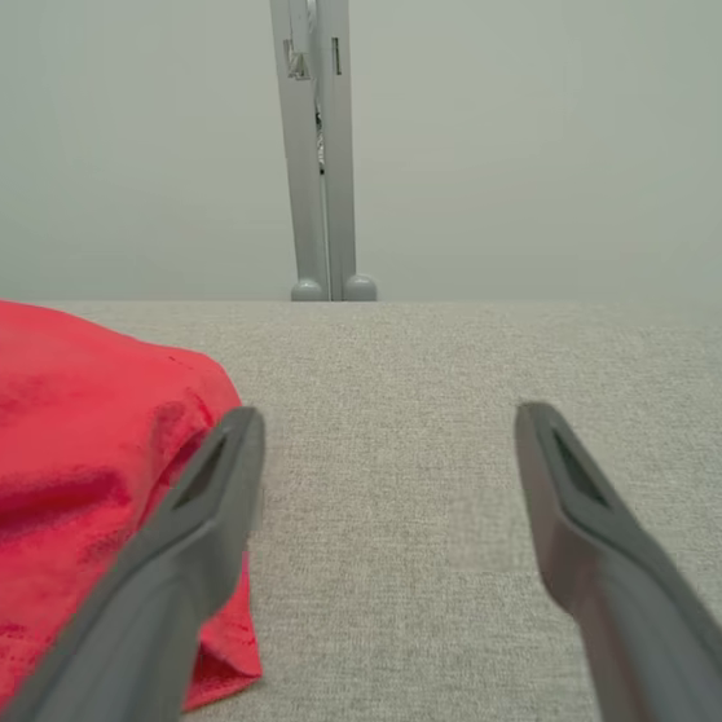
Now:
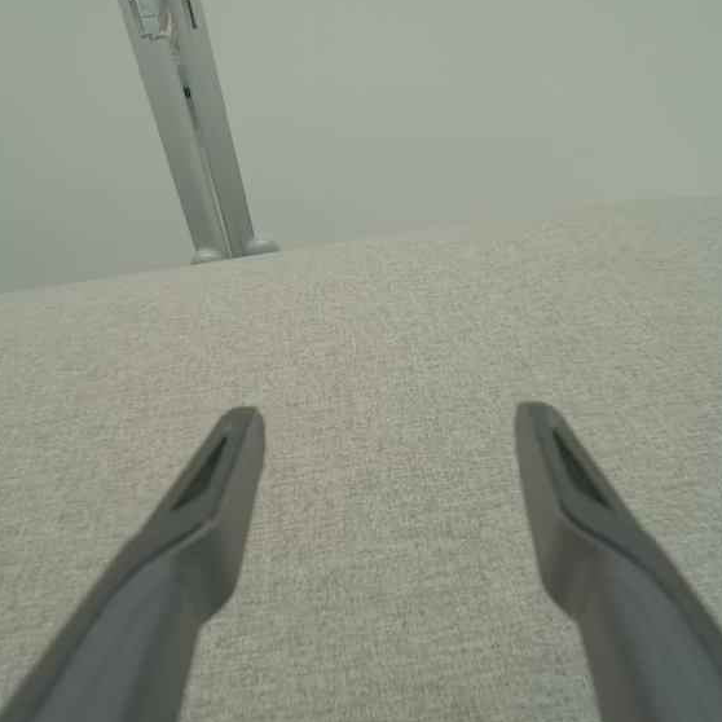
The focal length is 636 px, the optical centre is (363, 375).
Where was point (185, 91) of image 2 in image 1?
[319, 134]
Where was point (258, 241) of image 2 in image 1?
[358, 279]
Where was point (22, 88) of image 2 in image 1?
[169, 110]
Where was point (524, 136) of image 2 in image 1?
[637, 219]
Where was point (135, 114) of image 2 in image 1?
[267, 148]
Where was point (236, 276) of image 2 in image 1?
[363, 326]
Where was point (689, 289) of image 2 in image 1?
out of view
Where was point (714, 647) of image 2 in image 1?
on the gripper
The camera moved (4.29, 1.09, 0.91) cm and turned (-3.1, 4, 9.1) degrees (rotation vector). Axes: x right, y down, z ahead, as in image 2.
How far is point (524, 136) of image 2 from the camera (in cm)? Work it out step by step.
Same point in image 1: (637, 219)
Lens distortion: small
Corrected for the turn = (637, 219) rotated by (3.1, -4, -9.1) degrees = (560, 149)
Shift in x = 560 − 524 = 36 px
Pixels from centre = 560 − 363 = 197 px
Depth = (focal length × move right − pixels from centre × move ahead) / shift = (636 × 4.29 − 197 × 0.91) / 36 = (2728.44 − 179.27) / 36 = 2549.17 / 36 = 70.8 cm
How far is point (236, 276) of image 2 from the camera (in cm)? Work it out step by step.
Same point in image 1: (363, 326)
Lens distortion: small
Corrected for the turn = (363, 326) rotated by (3.1, -4, -9.1) degrees = (308, 295)
Shift in x = 308 − 236 = 72 px
Pixels from centre = 308 − 363 = -55 px
Depth = (focal length × move right − pixels from centre × move ahead) / shift = (636 × 4.29 − (-55) × 0.91) / 72 = (2728.44 − (-50.05)) / 72 = 2778.49 / 72 = 38.6 cm
